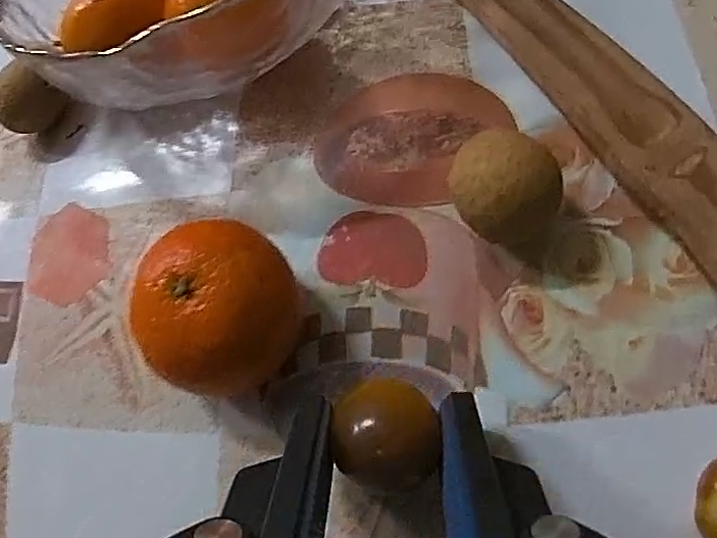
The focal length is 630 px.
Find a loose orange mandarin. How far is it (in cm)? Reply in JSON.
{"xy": [212, 304], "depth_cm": 11.9}
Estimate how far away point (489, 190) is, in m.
0.132
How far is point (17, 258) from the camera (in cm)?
16.9
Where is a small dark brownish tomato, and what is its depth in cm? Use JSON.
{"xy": [382, 434], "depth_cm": 10.8}
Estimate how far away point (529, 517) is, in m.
0.080
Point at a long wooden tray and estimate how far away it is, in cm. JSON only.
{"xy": [702, 193], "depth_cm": 13.2}
